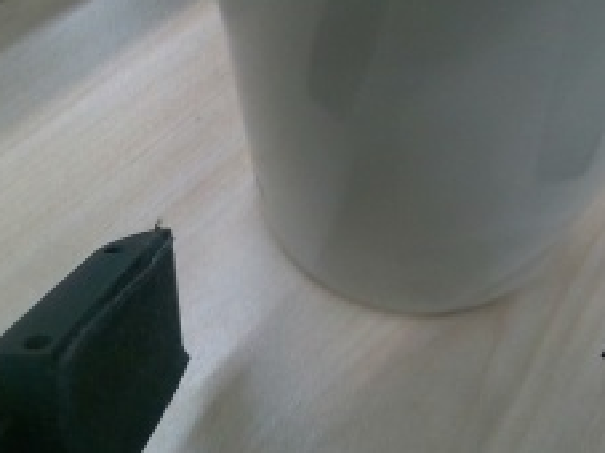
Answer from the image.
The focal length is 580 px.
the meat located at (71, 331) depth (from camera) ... Not in this picture.
